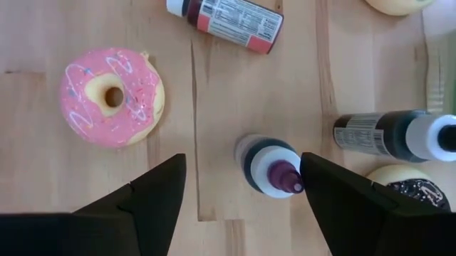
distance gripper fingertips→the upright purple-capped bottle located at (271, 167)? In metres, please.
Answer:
About 0.014 m
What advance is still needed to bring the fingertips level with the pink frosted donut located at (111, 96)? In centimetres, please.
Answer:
About 10.3 cm
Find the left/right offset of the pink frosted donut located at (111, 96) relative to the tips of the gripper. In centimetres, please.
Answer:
Left 11.2 cm
